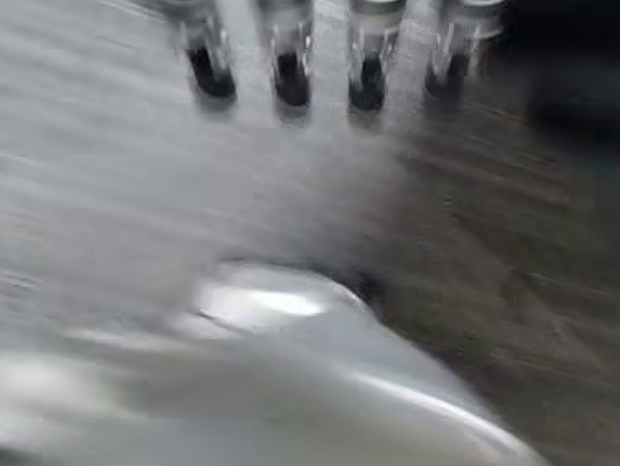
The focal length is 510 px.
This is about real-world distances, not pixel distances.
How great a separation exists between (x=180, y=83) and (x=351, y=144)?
21.1 cm

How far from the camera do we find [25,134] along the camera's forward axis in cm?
60.9

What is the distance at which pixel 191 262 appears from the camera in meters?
0.625

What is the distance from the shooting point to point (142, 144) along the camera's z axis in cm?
61.6

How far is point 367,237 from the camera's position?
0.637m

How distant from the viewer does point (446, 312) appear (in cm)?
64.9

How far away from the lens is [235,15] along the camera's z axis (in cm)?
61.6

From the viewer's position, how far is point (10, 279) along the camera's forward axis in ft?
2.021

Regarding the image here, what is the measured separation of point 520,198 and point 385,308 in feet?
0.754

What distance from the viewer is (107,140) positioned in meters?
0.614

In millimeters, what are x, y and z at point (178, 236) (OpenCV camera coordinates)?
(-150, 3, 623)

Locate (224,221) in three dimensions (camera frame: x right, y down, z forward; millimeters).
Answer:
(-98, -14, 625)

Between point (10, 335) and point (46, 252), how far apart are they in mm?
98

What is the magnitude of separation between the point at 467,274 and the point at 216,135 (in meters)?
0.357

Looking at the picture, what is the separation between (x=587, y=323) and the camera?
66.2 cm

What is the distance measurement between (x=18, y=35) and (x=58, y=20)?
44mm

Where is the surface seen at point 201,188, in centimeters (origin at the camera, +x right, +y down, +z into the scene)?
(-12.4, -5.3, 62.2)

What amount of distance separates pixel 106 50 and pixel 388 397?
0.519m
